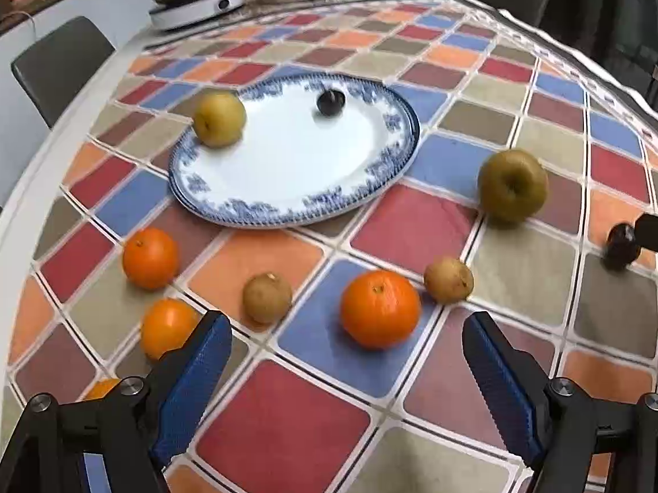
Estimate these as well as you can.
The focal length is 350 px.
For a two-finger grasp, how wide is the large orange at <380, 307>, in centimeters? No need to be exact. Number only.
Answer:
4
Out of the plate and the large orange at <380, 307>, which one is the farther away?
Answer:
plate
Quick one: depth of the brown fruit at <448, 276>, in centimeters? No need to be exact. Number only.
Answer:
18
